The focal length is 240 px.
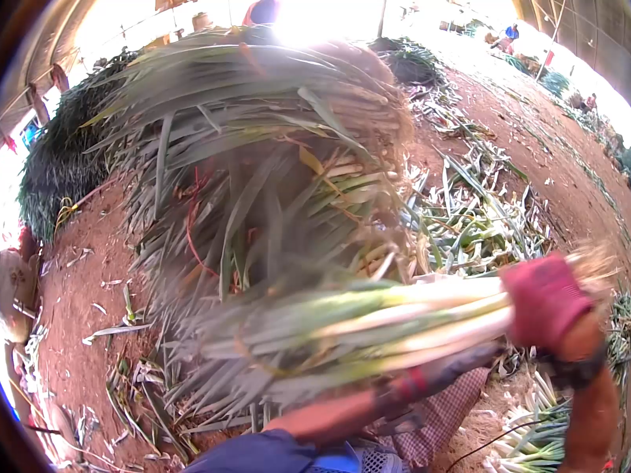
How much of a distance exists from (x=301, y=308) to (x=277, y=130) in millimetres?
474

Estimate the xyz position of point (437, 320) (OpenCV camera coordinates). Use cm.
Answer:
(15.1, 10.6, 26.2)

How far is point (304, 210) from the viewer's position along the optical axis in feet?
1.90

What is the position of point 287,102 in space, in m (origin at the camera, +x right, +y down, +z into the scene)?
(-0.071, -0.305, 0.489)

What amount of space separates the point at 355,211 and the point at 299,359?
1.369 feet

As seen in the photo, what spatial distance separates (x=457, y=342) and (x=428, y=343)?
41mm

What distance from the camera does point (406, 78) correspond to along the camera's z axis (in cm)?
178.0

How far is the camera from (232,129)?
53.9 cm

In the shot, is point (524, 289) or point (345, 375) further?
point (345, 375)

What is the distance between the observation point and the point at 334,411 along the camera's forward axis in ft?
0.90

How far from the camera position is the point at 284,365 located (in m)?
0.39

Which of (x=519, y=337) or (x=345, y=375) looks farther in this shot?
(x=345, y=375)

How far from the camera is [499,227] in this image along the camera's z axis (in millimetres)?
892

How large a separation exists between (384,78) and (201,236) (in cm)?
74.3

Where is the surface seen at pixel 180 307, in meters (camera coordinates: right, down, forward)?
(-0.402, 0.203, 0.605)

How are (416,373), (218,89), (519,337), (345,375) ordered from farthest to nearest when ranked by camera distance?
(218,89), (345,375), (416,373), (519,337)

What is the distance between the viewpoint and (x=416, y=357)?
285 millimetres

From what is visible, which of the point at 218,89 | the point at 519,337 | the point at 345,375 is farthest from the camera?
the point at 218,89

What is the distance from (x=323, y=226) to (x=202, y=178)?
0.34 m

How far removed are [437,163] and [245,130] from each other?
115.4 cm

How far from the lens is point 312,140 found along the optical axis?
60.8cm

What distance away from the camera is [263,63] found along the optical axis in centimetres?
42.6
